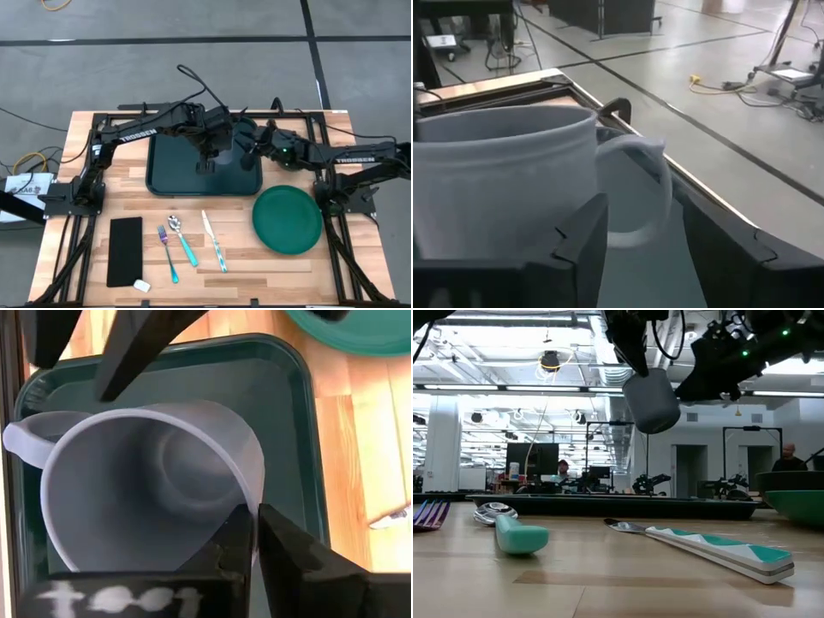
[request] Please determine how far apart the grey mug near x=150, y=483 and the surface at x=188, y=390 are. No need to be exact.
[reply] ~0.20 m.
[request] Depth to the grey mug near x=150, y=483, please. No need to be exact.
[reply] ~0.18 m.
[request] Does the surface at x=231, y=537 fall at a range of less than 0.038 m from the camera?
[reply] No.
[request] Please tell me the depth of the surface at x=188, y=390 as seen from the camera. No need to be exact.
[reply] ~0.35 m.
[request] Please determine how far apart the surface at x=410, y=398 and the surface at x=139, y=391 are. No need to be exact.
[reply] ~0.32 m.
[request] The surface at x=410, y=398 is how far from the camera? No need to be exact.
[reply] ~0.30 m.
